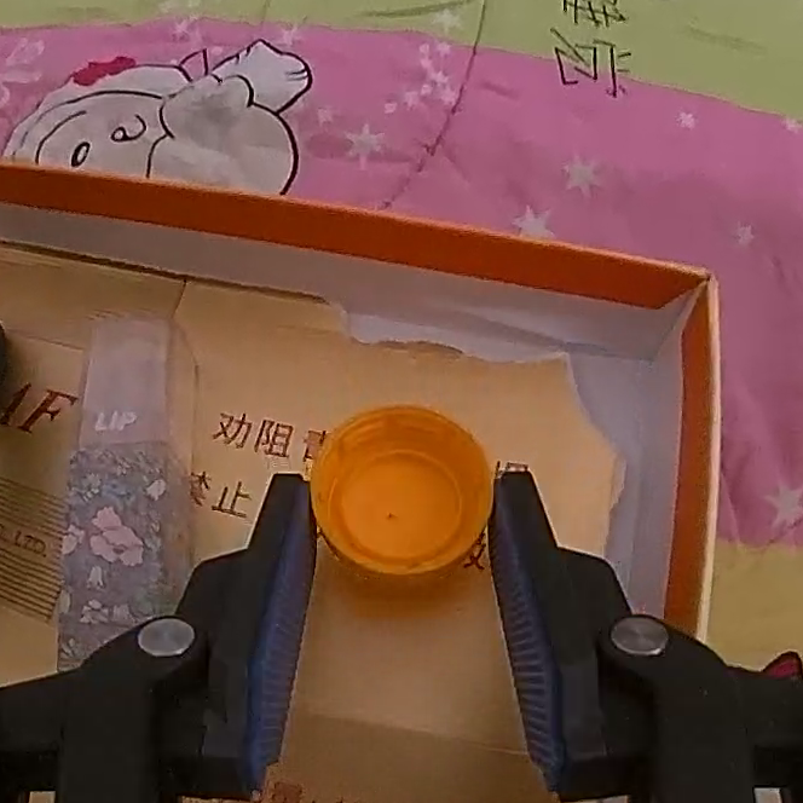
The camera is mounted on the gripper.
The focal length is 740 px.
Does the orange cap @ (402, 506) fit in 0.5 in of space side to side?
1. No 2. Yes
1.
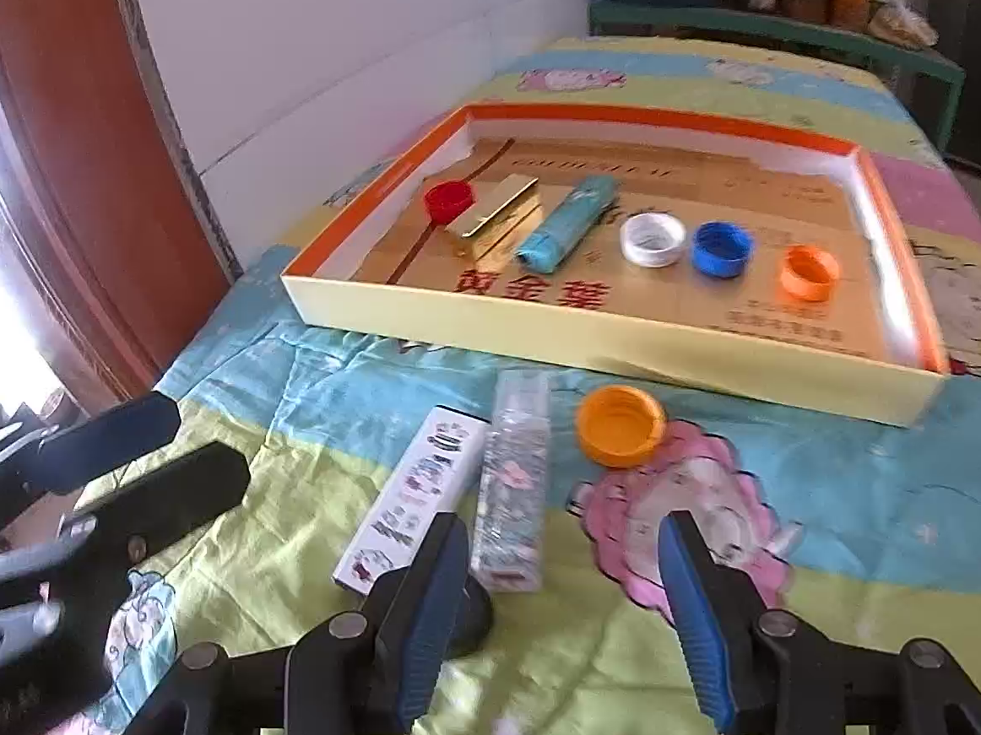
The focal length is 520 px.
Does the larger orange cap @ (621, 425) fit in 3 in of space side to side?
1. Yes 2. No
1.
